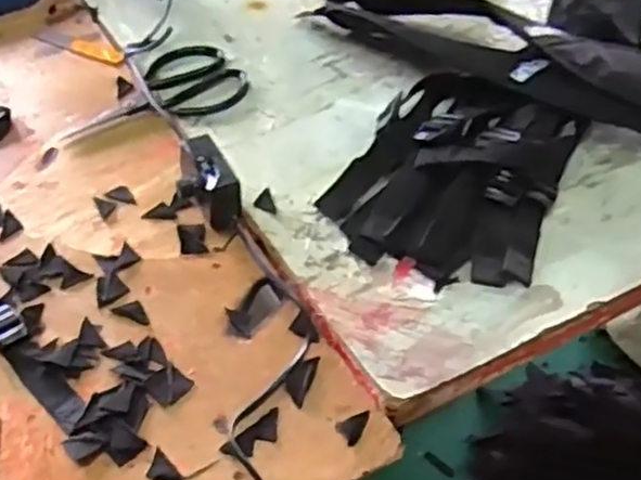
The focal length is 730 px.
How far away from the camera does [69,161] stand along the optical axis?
66.8 centimetres

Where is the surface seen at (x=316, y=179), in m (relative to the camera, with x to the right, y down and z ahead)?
(-0.007, -0.050, 0.653)

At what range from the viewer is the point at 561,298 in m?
0.579

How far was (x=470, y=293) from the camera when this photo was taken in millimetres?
578

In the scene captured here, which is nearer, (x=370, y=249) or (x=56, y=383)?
(x=56, y=383)

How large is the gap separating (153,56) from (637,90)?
1.438 ft

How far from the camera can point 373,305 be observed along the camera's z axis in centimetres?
56.8

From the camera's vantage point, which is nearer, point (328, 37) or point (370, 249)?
point (370, 249)

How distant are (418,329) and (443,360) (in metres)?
0.031

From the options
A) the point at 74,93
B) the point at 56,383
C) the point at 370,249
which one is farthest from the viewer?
the point at 74,93

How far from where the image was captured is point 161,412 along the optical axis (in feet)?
1.658

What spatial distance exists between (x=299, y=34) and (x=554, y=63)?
247mm

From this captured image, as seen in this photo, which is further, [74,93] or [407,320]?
[74,93]

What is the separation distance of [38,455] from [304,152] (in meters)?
0.356

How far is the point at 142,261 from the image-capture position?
0.596 m

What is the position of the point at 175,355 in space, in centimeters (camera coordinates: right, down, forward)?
(-11.1, 8.8, 53.9)

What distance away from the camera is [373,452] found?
0.501 meters

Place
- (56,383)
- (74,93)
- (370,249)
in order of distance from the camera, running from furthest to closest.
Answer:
1. (74,93)
2. (370,249)
3. (56,383)

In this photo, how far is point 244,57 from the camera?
2.484 ft

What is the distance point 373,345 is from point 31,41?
19.96 inches

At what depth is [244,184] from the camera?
2.110 ft

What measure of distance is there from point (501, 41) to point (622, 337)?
77.3cm

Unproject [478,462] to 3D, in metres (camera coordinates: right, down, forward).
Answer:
(0.262, 0.375, 1.224)
